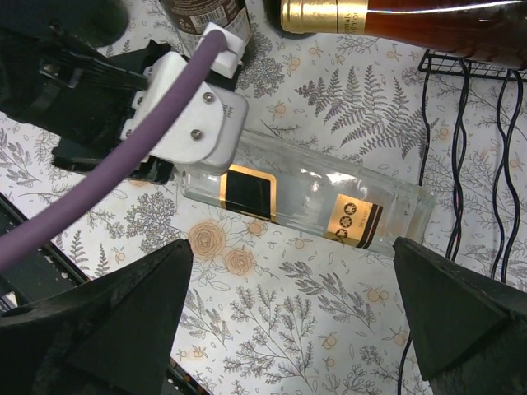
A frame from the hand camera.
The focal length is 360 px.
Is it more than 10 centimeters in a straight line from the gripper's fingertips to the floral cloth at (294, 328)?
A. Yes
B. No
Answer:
A
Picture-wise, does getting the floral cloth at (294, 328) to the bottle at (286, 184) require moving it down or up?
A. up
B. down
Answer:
A
